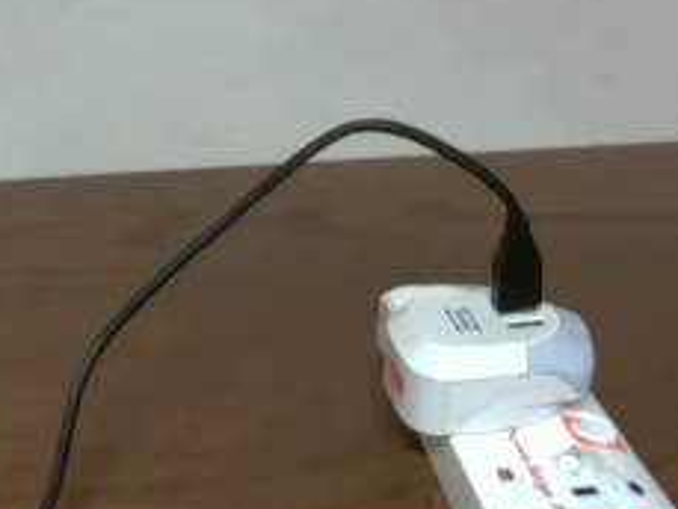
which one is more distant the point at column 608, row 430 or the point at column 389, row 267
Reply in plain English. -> The farther one is the point at column 389, row 267.
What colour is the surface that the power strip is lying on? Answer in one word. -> Brown
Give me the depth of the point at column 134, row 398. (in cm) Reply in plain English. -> Estimated at 40.2 cm.
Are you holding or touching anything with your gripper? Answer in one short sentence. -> No gripper is visible in this view, so I can't see it holding or touching anything.
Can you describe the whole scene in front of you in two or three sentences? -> I see a plug-in adapter sitting on the end of a power strip, with a cable plugged into the top of it. The cable arches up and curves away to the left over a wooden-looking surface. Behind the surface is a plain, pale wall.
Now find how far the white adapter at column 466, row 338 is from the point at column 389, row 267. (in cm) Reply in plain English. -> Around 16.8 cm, point to point.
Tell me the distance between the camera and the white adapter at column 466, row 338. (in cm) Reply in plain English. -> Around 34.9 cm.
